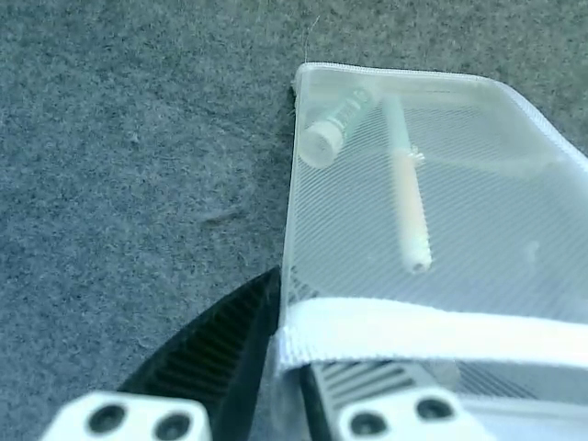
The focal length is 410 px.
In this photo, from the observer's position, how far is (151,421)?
73 mm

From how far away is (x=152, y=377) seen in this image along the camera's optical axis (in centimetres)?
8.7

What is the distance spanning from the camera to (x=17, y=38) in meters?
0.271

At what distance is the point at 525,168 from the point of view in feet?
0.788

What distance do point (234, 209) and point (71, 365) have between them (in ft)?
0.478

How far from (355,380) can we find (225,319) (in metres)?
0.041

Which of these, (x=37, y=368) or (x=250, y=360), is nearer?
(x=250, y=360)

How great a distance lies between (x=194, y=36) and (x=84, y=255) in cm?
15.8

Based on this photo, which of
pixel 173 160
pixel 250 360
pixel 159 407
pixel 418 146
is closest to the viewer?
pixel 159 407

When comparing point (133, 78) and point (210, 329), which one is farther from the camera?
point (133, 78)

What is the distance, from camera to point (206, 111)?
26.7cm

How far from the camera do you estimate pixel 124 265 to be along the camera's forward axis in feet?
0.880

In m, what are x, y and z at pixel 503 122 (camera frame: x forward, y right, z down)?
(0.249, 0.126, -0.058)

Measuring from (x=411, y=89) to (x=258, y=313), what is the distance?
7.58 inches

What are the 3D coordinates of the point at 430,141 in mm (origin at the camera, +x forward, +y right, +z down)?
(246, 81, -46)

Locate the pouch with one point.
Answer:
(478, 231)

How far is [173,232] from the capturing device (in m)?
0.267

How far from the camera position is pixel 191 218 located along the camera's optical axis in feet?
0.876
